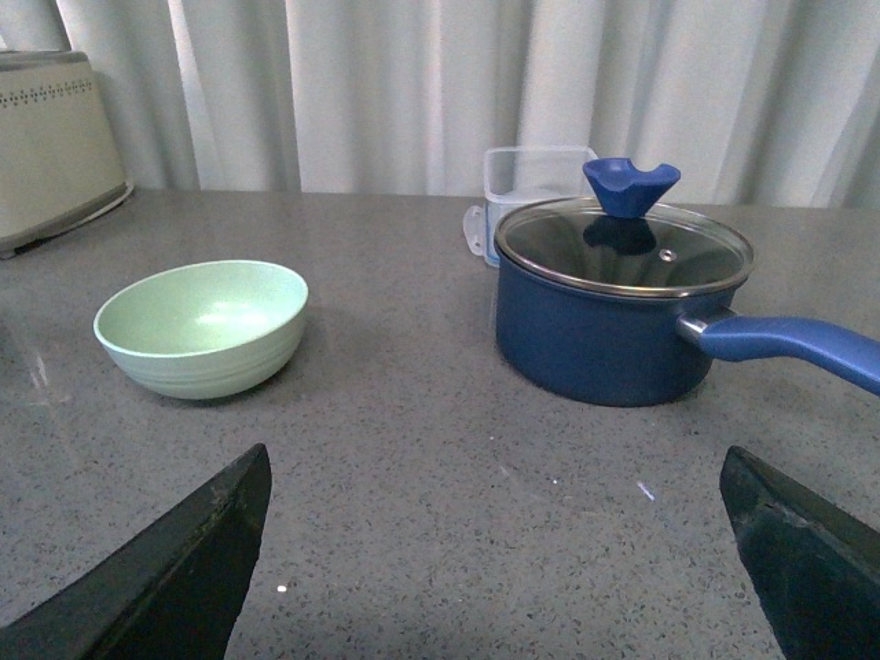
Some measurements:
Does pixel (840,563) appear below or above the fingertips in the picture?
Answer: below
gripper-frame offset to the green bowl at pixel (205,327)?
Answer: 19.2 cm left, 13.7 cm down and 29.4 cm forward
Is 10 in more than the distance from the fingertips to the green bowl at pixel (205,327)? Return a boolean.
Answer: false
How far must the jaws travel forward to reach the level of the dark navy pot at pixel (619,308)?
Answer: 20.6 cm
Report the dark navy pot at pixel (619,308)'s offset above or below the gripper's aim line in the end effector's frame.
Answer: 7.4 cm down
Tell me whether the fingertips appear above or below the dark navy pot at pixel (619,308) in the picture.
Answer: below
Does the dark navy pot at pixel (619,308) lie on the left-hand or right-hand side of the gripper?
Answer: right
